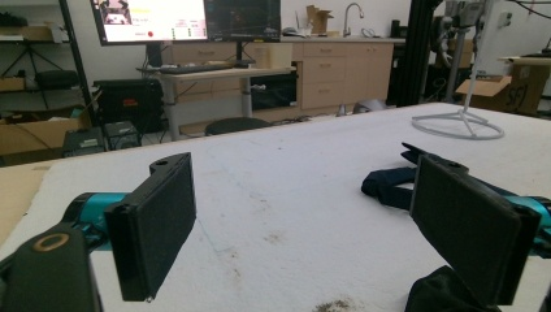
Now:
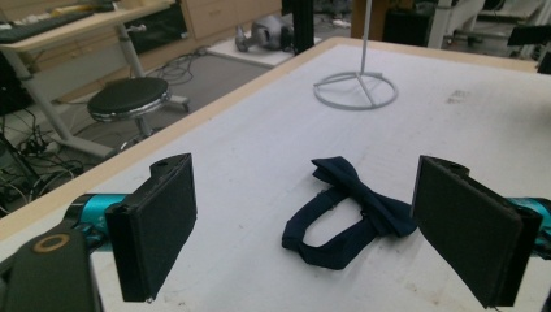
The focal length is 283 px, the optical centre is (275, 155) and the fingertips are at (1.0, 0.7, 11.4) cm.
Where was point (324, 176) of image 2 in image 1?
[413, 156]
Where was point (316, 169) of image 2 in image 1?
[406, 151]
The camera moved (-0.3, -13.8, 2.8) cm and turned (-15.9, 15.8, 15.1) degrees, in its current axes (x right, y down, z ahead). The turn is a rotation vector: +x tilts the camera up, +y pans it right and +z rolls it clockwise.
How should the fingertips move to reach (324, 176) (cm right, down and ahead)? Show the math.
Same point in image 1: (413, 156)
Lens distortion: small
With the camera's turn undone = (413, 156) rotated by (15.9, -15.8, -15.1) degrees = (316, 54)
Parallax in y = 54 - 176 = -122 px
Pixels from centre = 54 - 155 = -101 px
Depth = (focal length * move down - pixels from centre * move ahead) / parallax = (283 * (-13.8) - (-101) * 2.8) / (-122) = (-3905.4 - (-282.8)) / (-122) = -3622.6 / (-122) = 29.7 cm
Right of the camera = (x - centre x) * depth / focal length = (324 - 275) * 29.7 / 283 = 5.1 cm
Down from the camera = (y - centre y) * depth / focal length = (176 - 155) * 29.7 / 283 = 2.2 cm
From the fingertips = (right, down, depth) - fingertips = (5.1, 2.2, 29.7) - (1.0, 0.7, 11.4) = (4.1, 1.5, 18.3) cm
Is that point where the fingertips would close? no
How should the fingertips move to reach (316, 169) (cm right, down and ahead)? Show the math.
Same point in image 1: (406, 151)
Lens distortion: small
With the camera's turn undone = (406, 151) rotated by (15.9, -15.8, -15.1) degrees = (310, 50)
Parallax in y = 50 - 169 = -119 px
Pixels from centre = 50 - 155 = -105 px
Depth = (focal length * move down - pixels from centre * move ahead) / parallax = (283 * (-13.8) - (-105) * 2.8) / (-119) = (-3905.4 - (-294)) / (-119) = -3611.4 / (-119) = 30.3 cm
Right of the camera = (x - centre x) * depth / focal length = (316 - 275) * 30.3 / 283 = 4.4 cm
Down from the camera = (y - centre y) * depth / focal length = (169 - 155) * 30.3 / 283 = 1.5 cm
From the fingertips = (right, down, depth) - fingertips = (4.4, 1.5, 30.3) - (1.0, 0.7, 11.4) = (3.4, 0.8, 18.9) cm
Is that point where the fingertips would close? no
